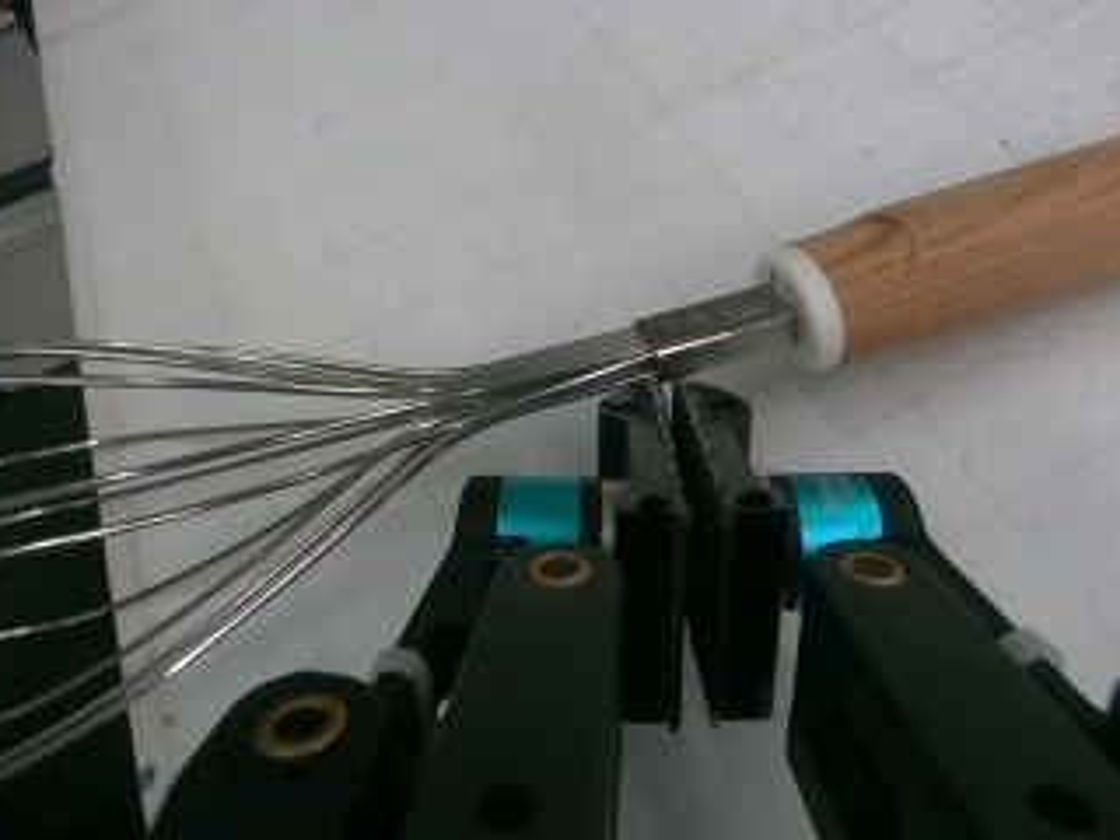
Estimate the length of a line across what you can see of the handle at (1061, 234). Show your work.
True span ≈ 2.0 cm
Edges: (1039, 162), (1079, 289)
Span in pixels = sqrt((1079 - 1039)^2 + (289 - 162)^2) = 133 px
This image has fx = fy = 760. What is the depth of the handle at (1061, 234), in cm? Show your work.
Depth = focal length * true span / span in pixels = 760 * 2.0 / 133 = 11.4 cm
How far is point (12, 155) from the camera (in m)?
1.235
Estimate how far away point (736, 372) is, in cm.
11.7
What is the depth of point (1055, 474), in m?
0.106
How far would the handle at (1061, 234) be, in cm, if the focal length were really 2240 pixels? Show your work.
Depth = focal length * true span / span in pixels = 2240 * 2.0 / 133 = 33.7 cm
